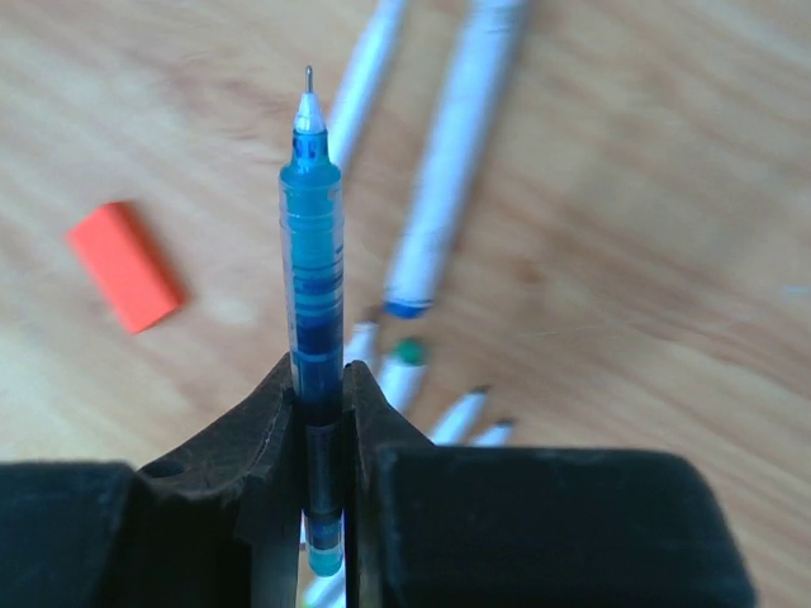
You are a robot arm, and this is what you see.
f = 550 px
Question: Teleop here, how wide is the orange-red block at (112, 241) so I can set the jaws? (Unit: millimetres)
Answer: 28 mm.

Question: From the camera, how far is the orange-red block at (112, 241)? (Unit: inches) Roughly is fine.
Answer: 9 in.

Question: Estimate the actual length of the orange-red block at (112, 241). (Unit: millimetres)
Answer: 50 mm.

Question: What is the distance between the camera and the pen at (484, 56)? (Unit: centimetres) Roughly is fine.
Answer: 17 cm.

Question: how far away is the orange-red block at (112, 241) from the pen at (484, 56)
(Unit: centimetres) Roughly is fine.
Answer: 15 cm.

